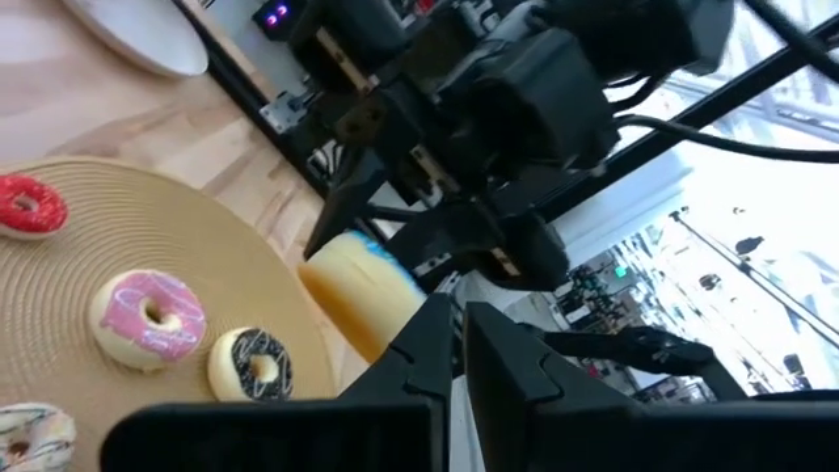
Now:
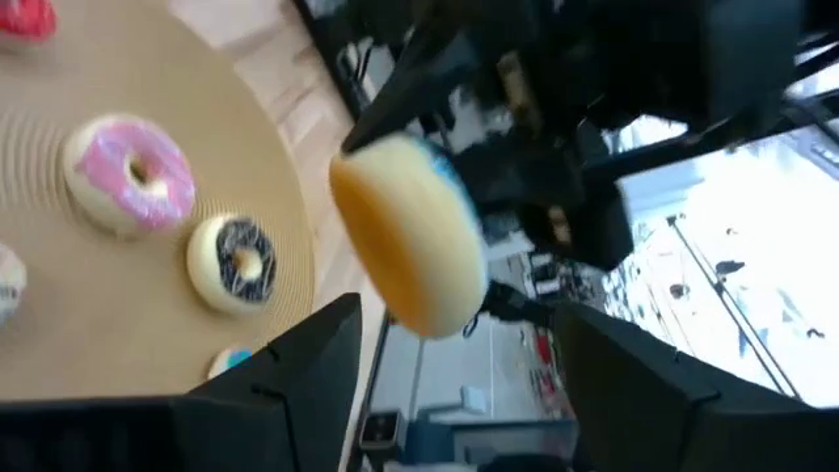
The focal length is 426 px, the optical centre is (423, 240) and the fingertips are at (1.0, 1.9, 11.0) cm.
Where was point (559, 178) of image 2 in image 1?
[479, 229]
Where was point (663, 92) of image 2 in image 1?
[530, 145]
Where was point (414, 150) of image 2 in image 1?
[350, 242]
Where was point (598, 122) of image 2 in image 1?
[505, 173]
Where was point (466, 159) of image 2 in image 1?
[400, 234]
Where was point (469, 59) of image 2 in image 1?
[380, 165]
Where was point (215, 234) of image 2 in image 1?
[229, 348]
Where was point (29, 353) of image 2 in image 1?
out of view
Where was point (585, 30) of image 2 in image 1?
[461, 117]
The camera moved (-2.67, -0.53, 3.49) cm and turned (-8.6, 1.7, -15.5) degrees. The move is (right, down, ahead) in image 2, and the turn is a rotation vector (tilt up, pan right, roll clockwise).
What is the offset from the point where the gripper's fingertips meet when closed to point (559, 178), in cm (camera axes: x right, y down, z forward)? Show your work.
In image 1: (479, 229)
Lens distortion: small
Corrected for the turn = (479, 229) rotated by (8.6, -1.7, 15.5) degrees = (477, 179)
Parallax in x = 477 - 559 = -82 px
Pixels from centre = 477 - 423 = 54 px
Depth = (focal length · move right - pixels from centre · move ahead) / parallax = (426 · (-2.67) - 54 · 3.49) / (-82) = (-1137.42 - 188.46) / (-82) = -1325.88 / (-82) = 16.2 cm
Right of the camera = (x - centre x) · depth / focal length = (559 - 423) · 16.2 / 426 = 5.2 cm
Down from the camera = (y - centre y) · depth / focal length = (178 - 240) · 16.2 / 426 = -2.4 cm
From the fingertips = (right, down, depth) - fingertips = (5.2, -2.4, 16.2) - (1.0, 1.9, 11.0) = (4.2, -4.3, 5.2) cm
Between the fingers? no
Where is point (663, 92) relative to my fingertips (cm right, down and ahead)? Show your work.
In image 1: (530, 145)
Lens distortion: small
Corrected for the turn = (530, 145) rotated by (8.6, -1.7, 15.5) degrees = (552, 109)
Parallax in x = 552 - 663 = -111 px
Pixels from centre = 552 - 423 = 129 px
Depth = (focal length · move right - pixels from centre · move ahead) / parallax = (426 · (-2.67) - 129 · 3.49) / (-111) = (-1137.42 - 450.21) / (-111) = -1587.63 / (-111) = 14.3 cm
Right of the camera = (x - centre x) · depth / focal length = (663 - 423) · 14.3 / 426 = 8.1 cm
Down from the camera = (y - centre y) · depth / focal length = (92 - 240) · 14.3 / 426 = -5.0 cm
From the fingertips = (right, down, depth) - fingertips = (8.1, -5.0, 14.3) - (1.0, 1.9, 11.0) = (7.1, -6.9, 3.3) cm
Between the fingers? no
